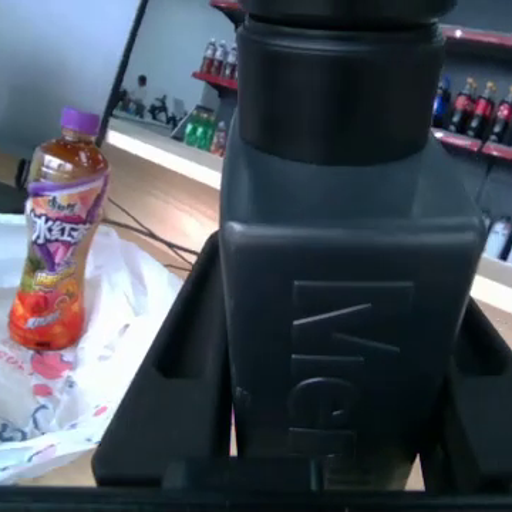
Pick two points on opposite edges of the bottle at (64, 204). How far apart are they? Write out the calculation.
Actual span ≈ 21.6 cm
Opposite edges: (44, 349), (78, 110)
Span in the image = sqrt((78 - 44)^2 + (349 - 110)^2) = 241 px
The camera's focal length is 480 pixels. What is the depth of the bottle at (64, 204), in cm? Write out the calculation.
Distance = focal length * actual span / span in the image = 480 * 21.6 / 241 = 43.0 cm
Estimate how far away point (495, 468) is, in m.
0.07
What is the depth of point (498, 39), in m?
1.73
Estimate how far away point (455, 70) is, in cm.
193.3
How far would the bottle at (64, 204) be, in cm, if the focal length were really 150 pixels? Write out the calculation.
Distance = focal length * actual span / span in the image = 150 * 21.6 / 241 = 13.4 cm
